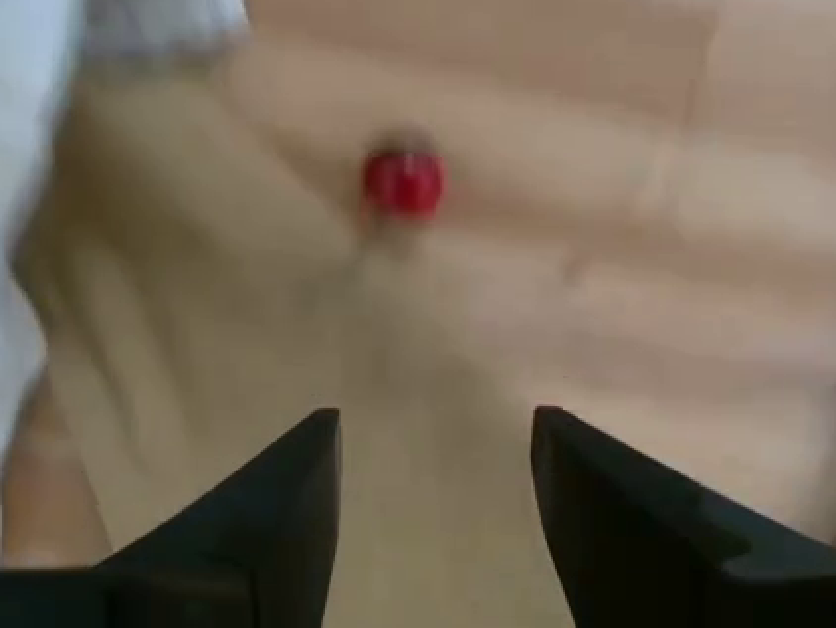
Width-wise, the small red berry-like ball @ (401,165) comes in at 23 millimeters.
